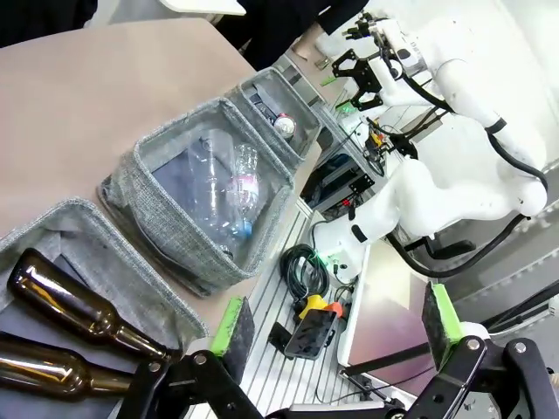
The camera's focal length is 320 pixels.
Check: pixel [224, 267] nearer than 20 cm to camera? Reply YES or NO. NO
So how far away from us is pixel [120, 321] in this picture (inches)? 11.2 in
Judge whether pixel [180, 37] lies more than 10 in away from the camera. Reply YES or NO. YES
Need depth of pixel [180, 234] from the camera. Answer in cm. 35.6 cm
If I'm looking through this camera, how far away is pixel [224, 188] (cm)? 53.8 cm
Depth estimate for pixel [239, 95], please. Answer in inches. 23.9 in
